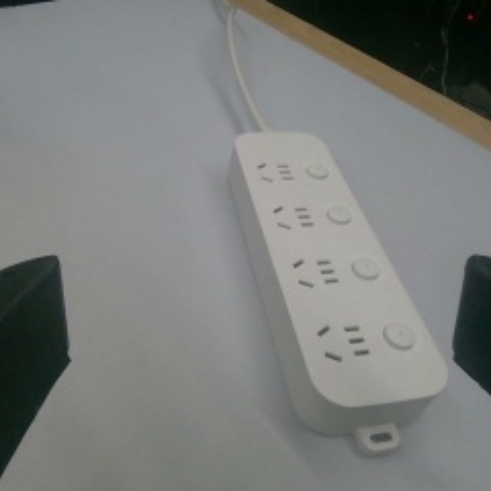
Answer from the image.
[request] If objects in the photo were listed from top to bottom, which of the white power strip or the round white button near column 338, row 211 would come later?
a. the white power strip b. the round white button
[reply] a
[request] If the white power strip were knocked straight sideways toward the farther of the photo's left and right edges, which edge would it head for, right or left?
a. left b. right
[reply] a
